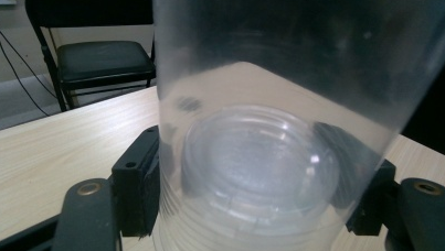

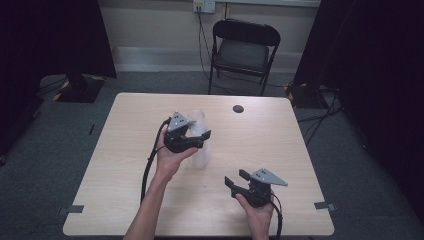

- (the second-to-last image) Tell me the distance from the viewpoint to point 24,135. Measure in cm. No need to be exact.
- Its depth is about 32 centimetres.
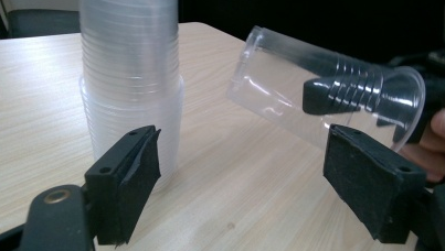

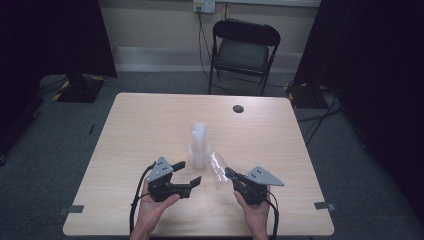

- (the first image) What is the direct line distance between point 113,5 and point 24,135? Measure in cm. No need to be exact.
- 67 centimetres or so.
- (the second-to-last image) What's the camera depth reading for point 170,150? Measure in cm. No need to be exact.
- The depth is 19 centimetres.
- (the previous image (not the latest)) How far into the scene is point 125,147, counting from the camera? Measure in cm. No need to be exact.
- It's 8 centimetres away.
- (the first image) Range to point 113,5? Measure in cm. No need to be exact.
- Looks like 82 centimetres.
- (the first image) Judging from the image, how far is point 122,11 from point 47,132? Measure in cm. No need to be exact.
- Close to 68 centimetres.
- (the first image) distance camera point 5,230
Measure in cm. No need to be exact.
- About 22 centimetres from the camera.
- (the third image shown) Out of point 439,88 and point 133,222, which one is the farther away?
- Farther: point 439,88
